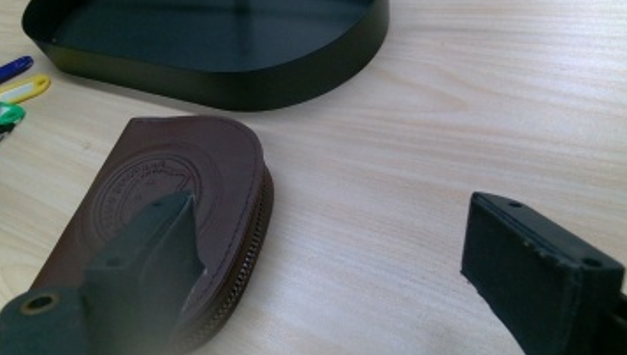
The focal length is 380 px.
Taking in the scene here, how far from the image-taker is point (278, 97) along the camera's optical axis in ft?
0.703

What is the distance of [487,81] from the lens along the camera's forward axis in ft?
0.675

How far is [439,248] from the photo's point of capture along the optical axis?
0.158 meters

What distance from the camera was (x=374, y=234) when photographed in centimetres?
16.7

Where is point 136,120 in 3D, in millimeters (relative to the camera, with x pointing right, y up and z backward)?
(-92, 30, -195)

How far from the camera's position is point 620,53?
201 mm

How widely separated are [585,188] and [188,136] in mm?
175

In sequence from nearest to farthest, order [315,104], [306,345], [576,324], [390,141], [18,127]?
[576,324] < [306,345] < [390,141] < [315,104] < [18,127]

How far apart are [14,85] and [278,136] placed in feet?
0.759

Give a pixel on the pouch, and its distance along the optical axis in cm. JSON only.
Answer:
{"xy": [188, 178], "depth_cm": 16.6}

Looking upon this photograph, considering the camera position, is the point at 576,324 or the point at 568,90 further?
the point at 568,90

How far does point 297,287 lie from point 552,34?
195 mm

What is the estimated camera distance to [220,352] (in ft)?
0.484

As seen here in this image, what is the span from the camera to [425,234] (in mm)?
163

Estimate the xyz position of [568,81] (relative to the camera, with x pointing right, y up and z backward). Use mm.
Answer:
(127, 48, -197)

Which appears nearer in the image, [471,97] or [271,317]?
[271,317]

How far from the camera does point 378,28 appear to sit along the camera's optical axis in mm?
225

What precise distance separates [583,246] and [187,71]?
0.198 meters
